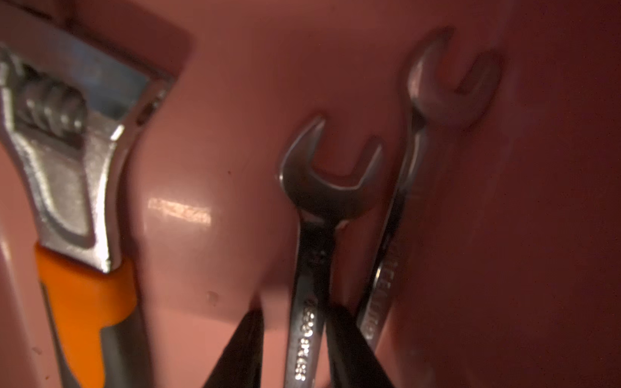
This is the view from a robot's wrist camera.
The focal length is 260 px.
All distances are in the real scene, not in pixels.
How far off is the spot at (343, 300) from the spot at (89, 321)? Roughly 78 millimetres.
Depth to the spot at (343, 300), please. Roughly 93 millimetres.
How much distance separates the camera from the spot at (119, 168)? Roughly 60 millimetres.
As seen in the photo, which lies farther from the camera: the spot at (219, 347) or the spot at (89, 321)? The spot at (219, 347).
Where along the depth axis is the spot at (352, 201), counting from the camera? Roughly 76 millimetres.
